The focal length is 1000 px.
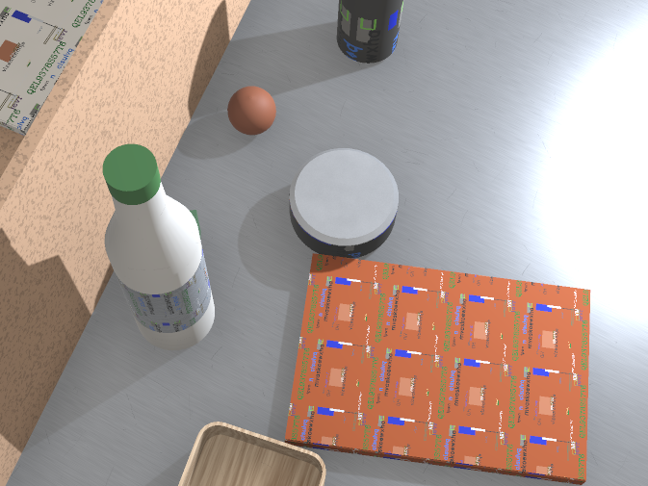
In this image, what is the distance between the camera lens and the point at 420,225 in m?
0.799

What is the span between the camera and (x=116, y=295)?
767mm

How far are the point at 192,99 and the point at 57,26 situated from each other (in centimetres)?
13.9

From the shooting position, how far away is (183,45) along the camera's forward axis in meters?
0.754

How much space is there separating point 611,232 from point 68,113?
0.441 meters

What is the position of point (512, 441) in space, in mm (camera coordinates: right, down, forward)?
(136, 142, 715)

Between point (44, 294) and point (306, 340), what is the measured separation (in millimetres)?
196

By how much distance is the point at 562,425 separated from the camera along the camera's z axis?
72.1cm

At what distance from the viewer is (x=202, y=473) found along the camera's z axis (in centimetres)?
71.0

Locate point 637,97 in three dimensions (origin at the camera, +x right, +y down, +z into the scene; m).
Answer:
(0.269, -0.125, 0.854)

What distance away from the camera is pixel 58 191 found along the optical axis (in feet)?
2.033

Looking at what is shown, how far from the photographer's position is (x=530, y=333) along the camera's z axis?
749 millimetres

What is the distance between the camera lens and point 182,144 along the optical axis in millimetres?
824

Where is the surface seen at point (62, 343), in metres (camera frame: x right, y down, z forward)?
(-0.189, 0.072, 0.719)

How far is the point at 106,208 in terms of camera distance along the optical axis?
712 mm

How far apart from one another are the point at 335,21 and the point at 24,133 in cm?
28.3

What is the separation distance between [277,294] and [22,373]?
202 mm
